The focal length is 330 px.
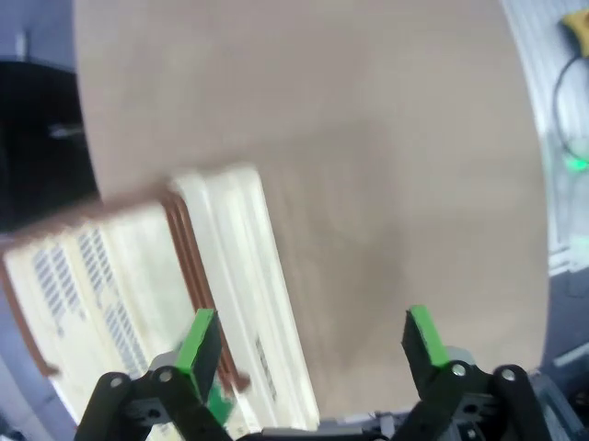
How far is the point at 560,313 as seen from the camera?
120.1 centimetres

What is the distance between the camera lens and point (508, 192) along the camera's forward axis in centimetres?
35.0

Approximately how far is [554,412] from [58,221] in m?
1.786

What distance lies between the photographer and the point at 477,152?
34.7 centimetres

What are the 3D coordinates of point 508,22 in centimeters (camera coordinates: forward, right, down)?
(29.9, 26.9, -25.6)

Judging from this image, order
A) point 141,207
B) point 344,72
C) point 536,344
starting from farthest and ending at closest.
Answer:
point 536,344 > point 344,72 > point 141,207

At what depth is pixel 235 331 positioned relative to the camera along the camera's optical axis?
9.24 inches

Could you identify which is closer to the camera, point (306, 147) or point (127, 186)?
point (306, 147)

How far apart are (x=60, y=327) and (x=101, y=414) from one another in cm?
33.0

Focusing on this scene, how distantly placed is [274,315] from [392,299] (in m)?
0.154

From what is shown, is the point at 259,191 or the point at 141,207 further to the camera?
the point at 259,191

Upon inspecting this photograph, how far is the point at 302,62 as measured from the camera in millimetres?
353

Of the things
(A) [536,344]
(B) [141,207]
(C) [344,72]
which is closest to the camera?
(B) [141,207]

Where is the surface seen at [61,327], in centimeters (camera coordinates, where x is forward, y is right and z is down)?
(31.2, -27.2, 11.9)

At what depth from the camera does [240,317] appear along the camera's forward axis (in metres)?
0.254

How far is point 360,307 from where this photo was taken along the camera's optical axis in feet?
1.345

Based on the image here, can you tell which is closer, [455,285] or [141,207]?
[141,207]

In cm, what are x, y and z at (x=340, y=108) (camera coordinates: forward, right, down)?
(36.0, 5.3, -13.3)

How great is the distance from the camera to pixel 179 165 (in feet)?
1.321

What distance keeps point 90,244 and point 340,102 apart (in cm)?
37.1

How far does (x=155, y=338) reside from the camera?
46.8cm

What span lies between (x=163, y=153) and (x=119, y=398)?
37.2 cm

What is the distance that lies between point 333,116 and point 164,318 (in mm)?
365
